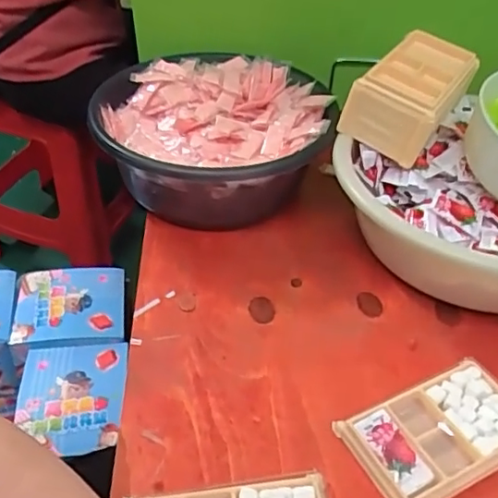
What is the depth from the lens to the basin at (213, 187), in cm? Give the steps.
Edges: (91, 99), (325, 150)
True size across the view ≈ 27.0 cm
Size in pixels = √((325 - 91)² + (150 - 99)²) = 239 px
Focal length ≈ 570 px
Depth = focal length × true size / size in pixels = 570 × 27.0 / 239 = 64.4 cm
